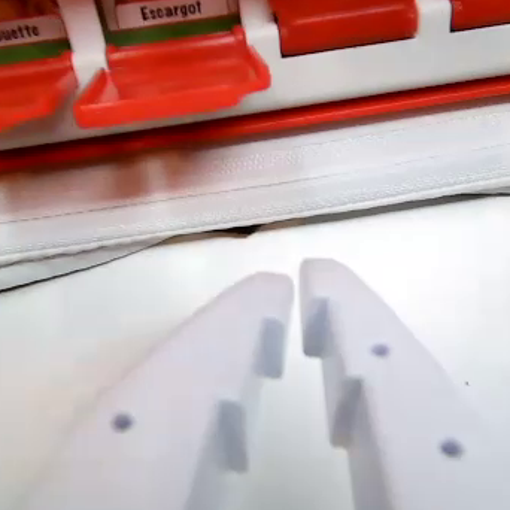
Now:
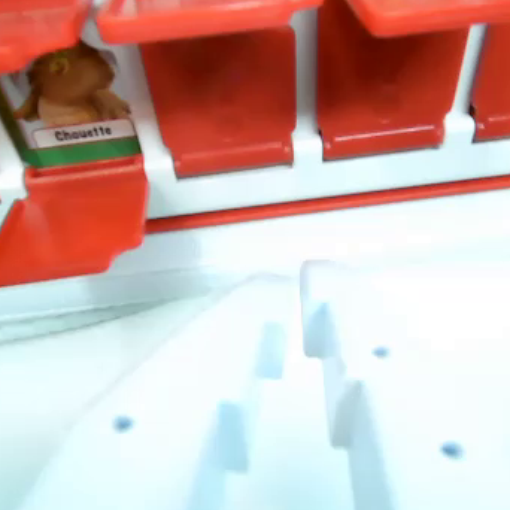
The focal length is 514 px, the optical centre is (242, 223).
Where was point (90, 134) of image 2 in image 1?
[14, 36]
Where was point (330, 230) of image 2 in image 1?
[298, 156]
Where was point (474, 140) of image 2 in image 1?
[453, 27]
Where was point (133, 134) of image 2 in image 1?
[62, 33]
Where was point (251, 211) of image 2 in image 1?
[205, 132]
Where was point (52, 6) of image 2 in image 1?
out of view
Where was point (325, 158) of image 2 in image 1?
[284, 52]
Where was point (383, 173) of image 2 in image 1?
[353, 73]
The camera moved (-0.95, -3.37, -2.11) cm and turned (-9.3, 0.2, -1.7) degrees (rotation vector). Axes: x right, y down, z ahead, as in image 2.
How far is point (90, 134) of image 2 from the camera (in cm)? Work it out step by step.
In image 1: (14, 36)
Lens distortion: small
Without the rotation = (14, 36) rotated by (9.3, -0.2, 1.7) degrees = (1, -73)
Parallax in y = -73 - 134 = -207 px
Pixels from centre = -73 - 223 = -296 px
Depth = (focal length · move down - pixels from centre · move ahead) / parallax = (514 · (-3.37) - (-296) · (-2.11)) / (-207) = (-1732.18 - 624.56) / (-207) = -2356.74 / (-207) = 11.4 cm
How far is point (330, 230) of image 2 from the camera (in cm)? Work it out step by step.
In image 1: (298, 156)
Lens distortion: small
Without the rotation = (298, 156) rotated by (9.3, -0.2, 1.7) degrees = (301, 70)
Parallax in y = 70 - 230 = -160 px
Pixels from centre = 70 - 223 = -153 px
Depth = (focal length · move down - pixels from centre · move ahead) / parallax = (514 · (-3.37) - (-153) · (-2.11)) / (-160) = (-1732.18 - 322.83) / (-160) = -2055.01 / (-160) = 12.8 cm
